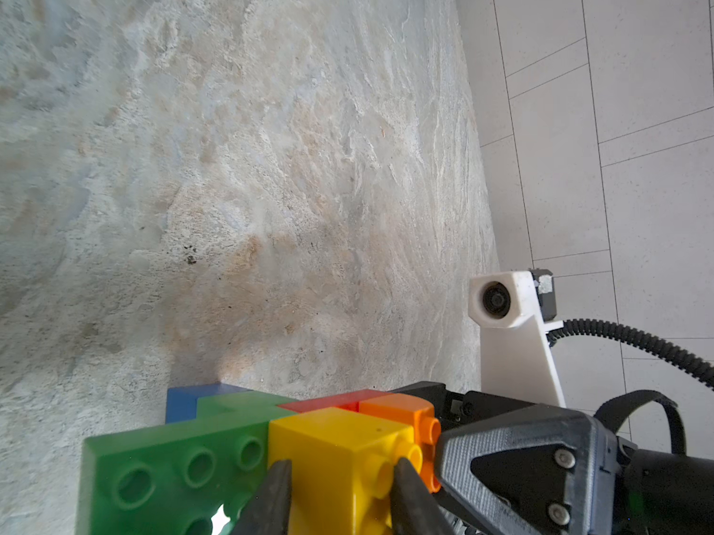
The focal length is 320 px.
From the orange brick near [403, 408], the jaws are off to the left as seen in the photo.
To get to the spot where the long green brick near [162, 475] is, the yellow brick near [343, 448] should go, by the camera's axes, 4.4 centimetres to the left, 0.6 centimetres down and 0.1 centimetres back.
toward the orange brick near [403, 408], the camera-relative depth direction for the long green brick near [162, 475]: farther
